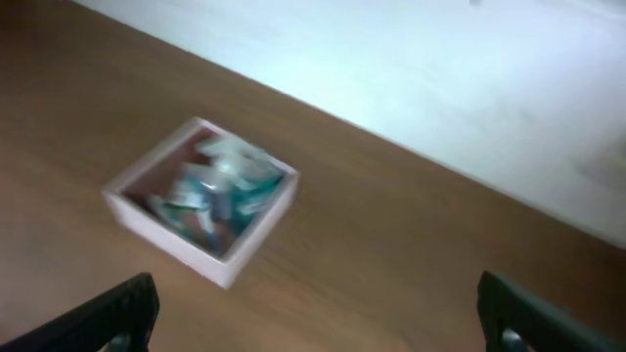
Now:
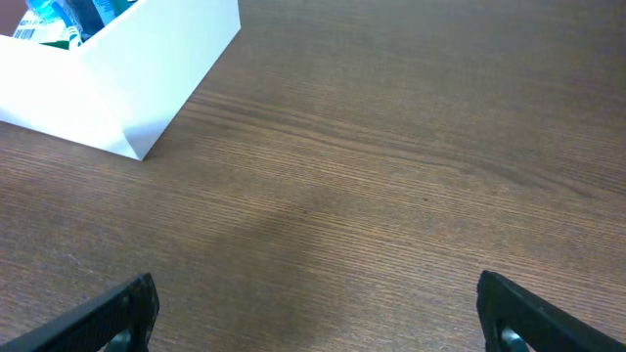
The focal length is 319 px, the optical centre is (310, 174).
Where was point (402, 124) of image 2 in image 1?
[364, 296]
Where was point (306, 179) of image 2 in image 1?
[306, 320]
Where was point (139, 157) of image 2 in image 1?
[226, 288]
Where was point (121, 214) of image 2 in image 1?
[215, 320]
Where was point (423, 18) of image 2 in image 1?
[400, 214]
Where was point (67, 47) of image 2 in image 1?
[201, 211]
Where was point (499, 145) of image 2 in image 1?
[412, 322]
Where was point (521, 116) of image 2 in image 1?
[432, 305]
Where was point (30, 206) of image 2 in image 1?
[175, 305]
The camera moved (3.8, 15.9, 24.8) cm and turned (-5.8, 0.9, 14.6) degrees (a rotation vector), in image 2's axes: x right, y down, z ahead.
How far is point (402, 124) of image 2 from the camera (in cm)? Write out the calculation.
Match in image 1: (364, 296)
Lens distortion: small
Corrected for the turn = (364, 296) rotated by (5.8, -0.9, -14.6) degrees = (381, 244)
Shift in y = 244 - 124 = 120 px
Pixels from centre = 244 - 174 = 70 px
Depth = (focal length * move down - pixels from centre * move ahead) / shift = (319 * 15.9 - 70 * 24.8) / 120 = (5072.1 - 1736) / 120 = 3336.1 / 120 = 27.8 cm
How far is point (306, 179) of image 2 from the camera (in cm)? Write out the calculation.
Match in image 1: (306, 320)
Lens distortion: small
Corrected for the turn = (306, 320) rotated by (5.8, -0.9, -14.6) degrees = (333, 280)
Shift in y = 280 - 179 = 101 px
Pixels from centre = 280 - 174 = 106 px
Depth = (focal length * move down - pixels from centre * move ahead) / shift = (319 * 15.9 - 106 * 24.8) / 101 = (5072.1 - 2628.8) / 101 = 2443.3 / 101 = 24.2 cm
